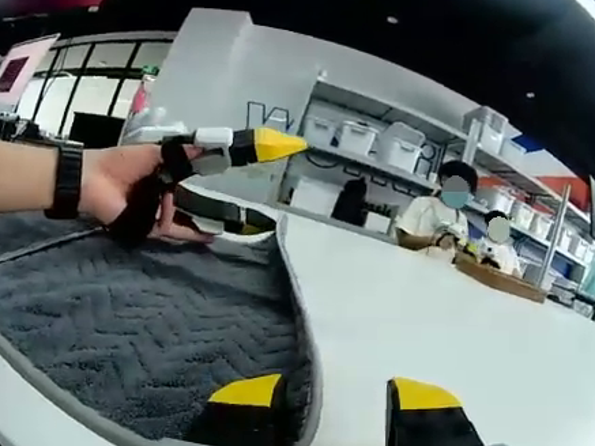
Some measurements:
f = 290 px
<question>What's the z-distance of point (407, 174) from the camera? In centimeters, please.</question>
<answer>About 219.2 centimeters</answer>
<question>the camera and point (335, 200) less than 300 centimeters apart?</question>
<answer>Yes</answer>
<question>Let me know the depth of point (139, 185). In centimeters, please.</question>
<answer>About 23.0 centimeters</answer>
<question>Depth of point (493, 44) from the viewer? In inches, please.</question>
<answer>About 70.9 inches</answer>
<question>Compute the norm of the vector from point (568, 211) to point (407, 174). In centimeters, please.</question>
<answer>About 219.8 centimeters</answer>
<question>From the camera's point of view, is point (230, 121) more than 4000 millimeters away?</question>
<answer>No</answer>
